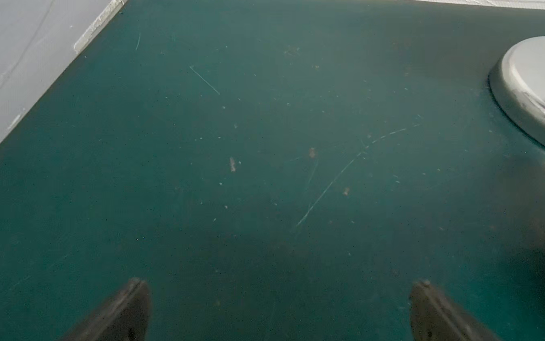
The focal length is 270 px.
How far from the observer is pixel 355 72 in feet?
0.858

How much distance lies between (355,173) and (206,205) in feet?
0.355

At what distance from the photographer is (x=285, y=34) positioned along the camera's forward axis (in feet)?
0.977

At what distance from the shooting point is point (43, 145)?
0.724ft

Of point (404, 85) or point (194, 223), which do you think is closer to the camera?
point (194, 223)

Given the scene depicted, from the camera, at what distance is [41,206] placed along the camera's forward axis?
0.191m

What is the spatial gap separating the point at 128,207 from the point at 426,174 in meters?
0.213

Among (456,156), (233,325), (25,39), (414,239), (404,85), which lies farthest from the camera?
(25,39)

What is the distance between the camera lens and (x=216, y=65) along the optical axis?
0.269 m

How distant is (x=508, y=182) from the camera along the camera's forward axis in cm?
19.6

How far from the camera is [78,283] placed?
0.540ft

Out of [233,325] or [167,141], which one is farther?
[167,141]

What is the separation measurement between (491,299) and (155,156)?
0.764 ft

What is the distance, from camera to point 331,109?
0.235 metres

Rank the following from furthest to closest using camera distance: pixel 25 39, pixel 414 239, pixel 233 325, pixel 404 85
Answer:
pixel 25 39, pixel 404 85, pixel 414 239, pixel 233 325

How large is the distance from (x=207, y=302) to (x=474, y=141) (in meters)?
0.227

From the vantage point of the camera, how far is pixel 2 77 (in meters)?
0.262

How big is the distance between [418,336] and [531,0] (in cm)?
45.7

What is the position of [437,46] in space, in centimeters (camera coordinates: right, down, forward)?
(18.2, -12.8, 28.4)

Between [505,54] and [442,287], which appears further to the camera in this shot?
[505,54]

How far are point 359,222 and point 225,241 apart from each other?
0.087 meters

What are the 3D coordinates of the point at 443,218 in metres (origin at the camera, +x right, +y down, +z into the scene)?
(0.114, 0.029, 0.181)

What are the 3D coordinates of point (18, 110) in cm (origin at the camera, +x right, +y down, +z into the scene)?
(-25.7, -5.8, 27.8)
